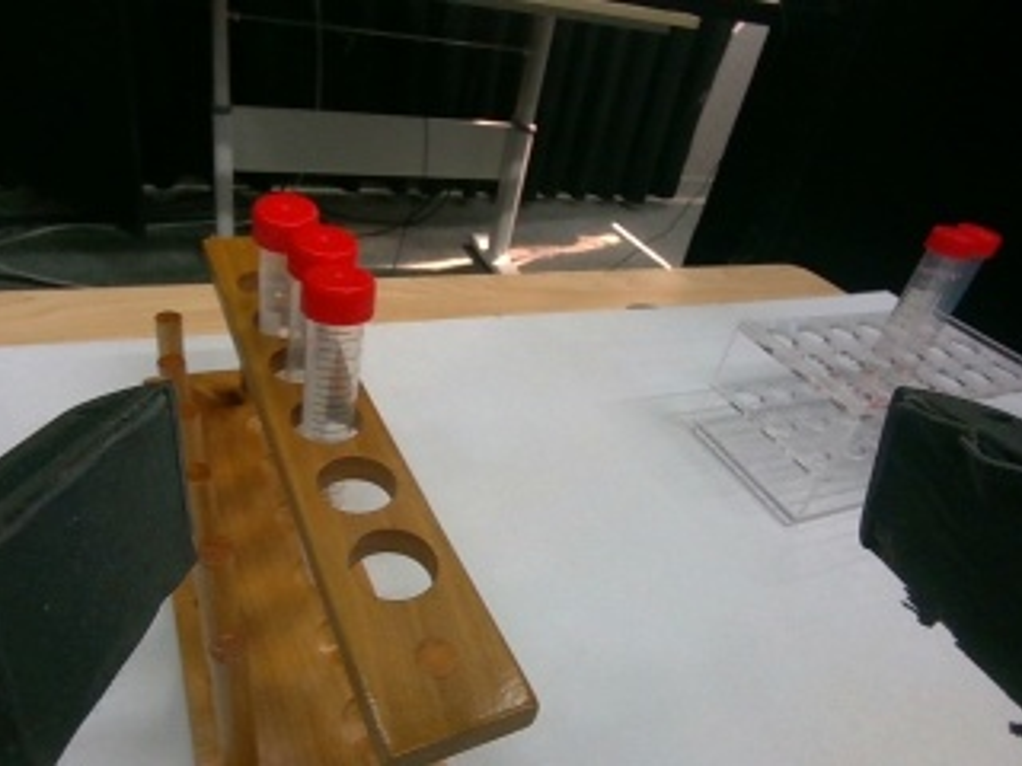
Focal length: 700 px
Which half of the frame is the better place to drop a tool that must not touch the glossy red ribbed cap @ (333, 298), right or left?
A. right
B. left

A

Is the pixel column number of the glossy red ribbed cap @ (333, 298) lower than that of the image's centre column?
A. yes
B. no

A

